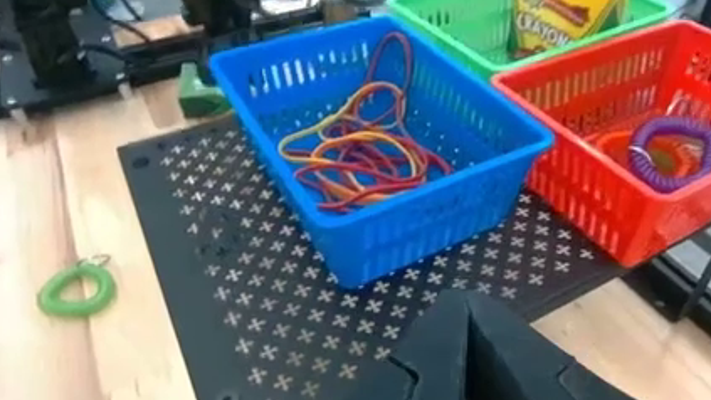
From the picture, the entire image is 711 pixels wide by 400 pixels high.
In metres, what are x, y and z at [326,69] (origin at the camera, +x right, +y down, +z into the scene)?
(-0.016, -0.076, 0.325)

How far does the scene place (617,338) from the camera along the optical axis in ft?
1.206

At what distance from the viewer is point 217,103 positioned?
23.86 inches

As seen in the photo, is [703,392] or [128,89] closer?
[703,392]

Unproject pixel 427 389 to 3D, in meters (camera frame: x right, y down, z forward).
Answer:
(0.009, 0.023, 0.064)

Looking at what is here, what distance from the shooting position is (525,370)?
68mm

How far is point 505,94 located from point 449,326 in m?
0.197

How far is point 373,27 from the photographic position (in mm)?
325

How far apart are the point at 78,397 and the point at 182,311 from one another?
0.181 m

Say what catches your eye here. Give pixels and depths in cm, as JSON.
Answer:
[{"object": "stand", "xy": [289, 316], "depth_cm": 23.8}]

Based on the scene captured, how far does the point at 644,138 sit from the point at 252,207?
0.690 feet

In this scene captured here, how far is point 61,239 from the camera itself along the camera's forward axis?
484 mm

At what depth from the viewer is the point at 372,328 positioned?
231 mm

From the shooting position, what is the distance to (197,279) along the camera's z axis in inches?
10.15

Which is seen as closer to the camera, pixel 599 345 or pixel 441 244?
pixel 441 244

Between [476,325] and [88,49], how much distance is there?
68.7 centimetres

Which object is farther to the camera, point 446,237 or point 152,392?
point 152,392

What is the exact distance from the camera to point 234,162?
0.323m
